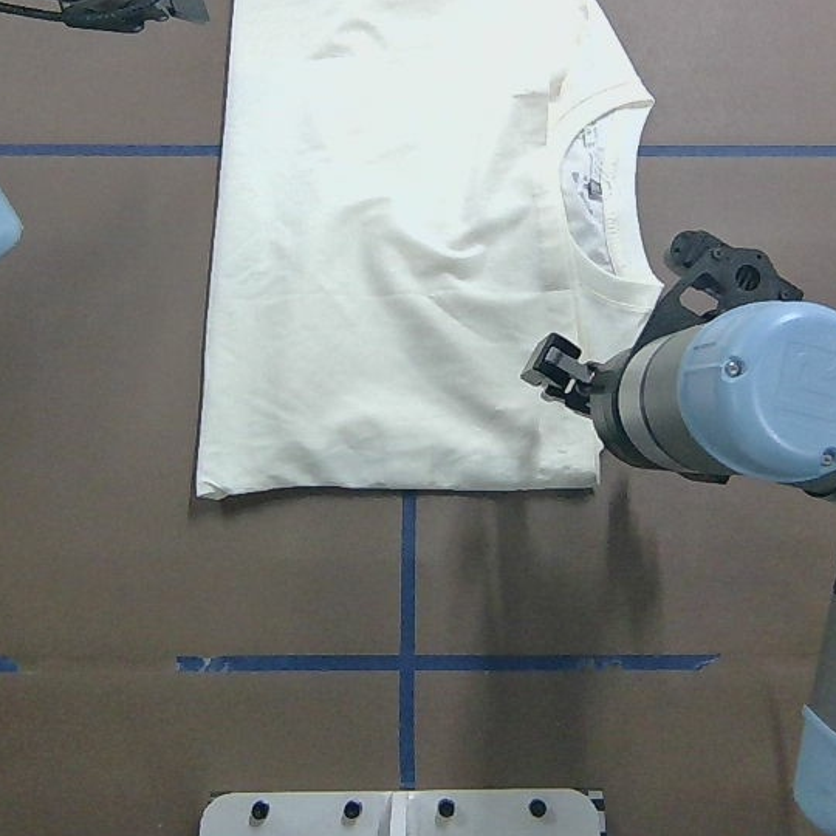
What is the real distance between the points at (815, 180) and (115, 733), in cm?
67.7
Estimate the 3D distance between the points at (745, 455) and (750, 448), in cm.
1.4
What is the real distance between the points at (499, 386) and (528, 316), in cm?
6.4
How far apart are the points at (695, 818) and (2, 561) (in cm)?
51.4
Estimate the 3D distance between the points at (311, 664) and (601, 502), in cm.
23.7
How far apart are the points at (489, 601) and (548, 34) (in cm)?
45.7
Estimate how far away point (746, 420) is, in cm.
44.8
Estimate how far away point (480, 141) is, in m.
0.888
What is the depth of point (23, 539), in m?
0.786
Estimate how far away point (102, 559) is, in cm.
78.3
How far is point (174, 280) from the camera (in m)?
0.857
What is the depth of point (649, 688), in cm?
75.6
